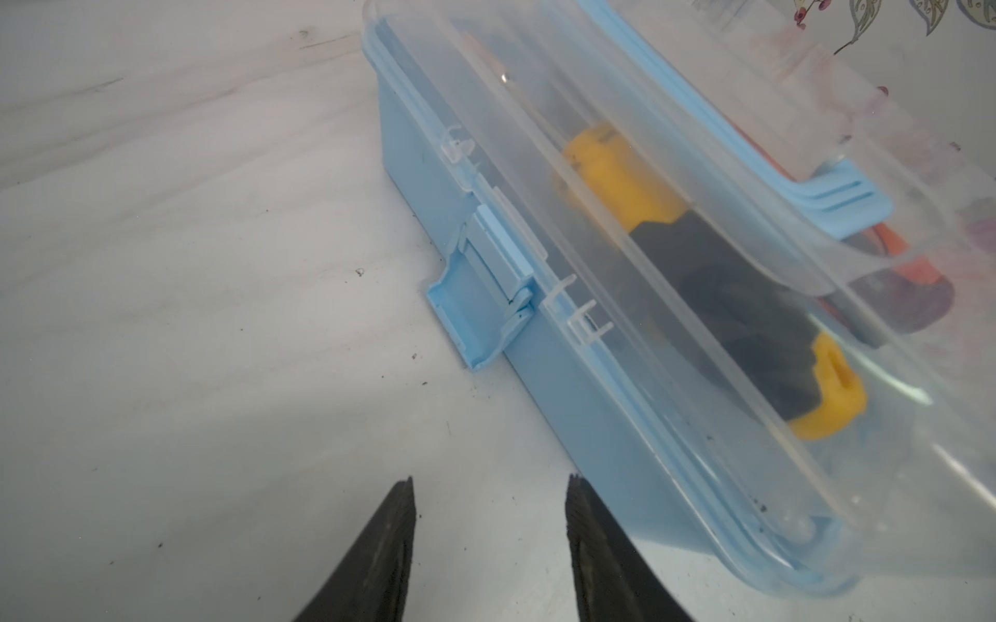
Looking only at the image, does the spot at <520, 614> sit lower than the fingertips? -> Yes
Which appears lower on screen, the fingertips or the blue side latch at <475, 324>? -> The fingertips
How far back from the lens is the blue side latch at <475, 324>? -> 17.1 cm
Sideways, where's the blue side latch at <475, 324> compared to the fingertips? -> Left: 0.7 cm
